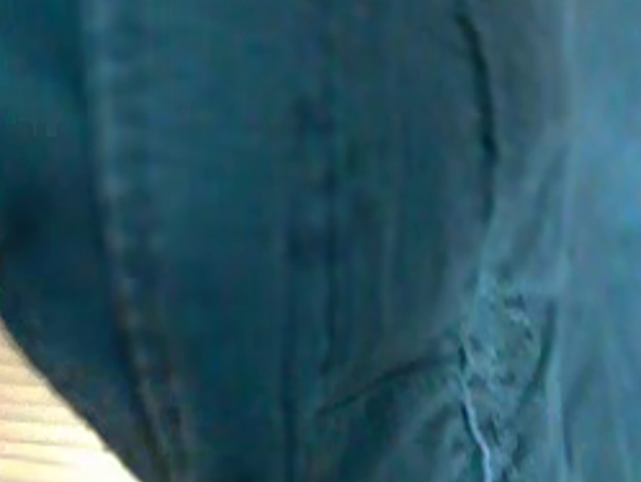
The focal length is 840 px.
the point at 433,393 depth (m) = 0.301
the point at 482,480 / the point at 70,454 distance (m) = 0.153
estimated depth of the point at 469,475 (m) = 0.304
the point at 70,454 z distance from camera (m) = 0.310
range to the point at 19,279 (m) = 0.303
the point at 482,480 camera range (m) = 0.304
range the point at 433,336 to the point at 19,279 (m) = 0.153
